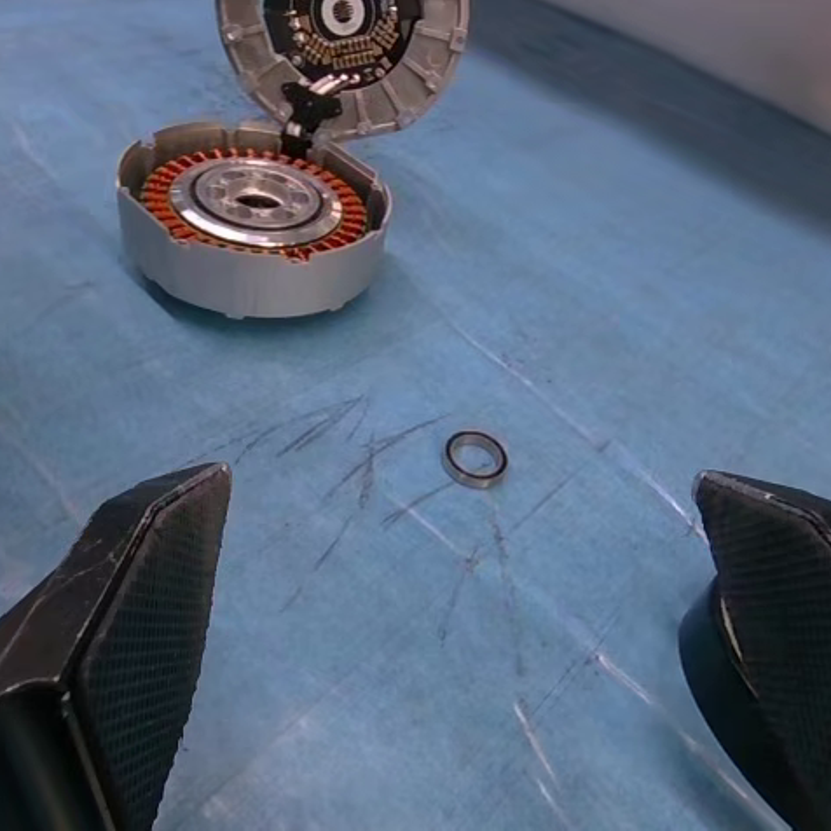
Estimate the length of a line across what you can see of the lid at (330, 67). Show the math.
Real size ≈ 8.3 cm
Edge pixels: (234, 67), (454, 67)
Apparent size = 454 − 234 = 220 px
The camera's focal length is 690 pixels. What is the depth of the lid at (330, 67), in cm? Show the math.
Distance = focal length × real size / apparent size = 690 × 8.3 / 220 = 26.0 cm
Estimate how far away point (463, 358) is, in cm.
23.8
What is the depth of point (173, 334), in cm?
22.1
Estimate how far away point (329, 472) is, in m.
0.19
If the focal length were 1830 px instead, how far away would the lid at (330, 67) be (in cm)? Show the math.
Distance = focal length × real size / apparent size = 1830 × 8.3 / 220 = 69.0 cm
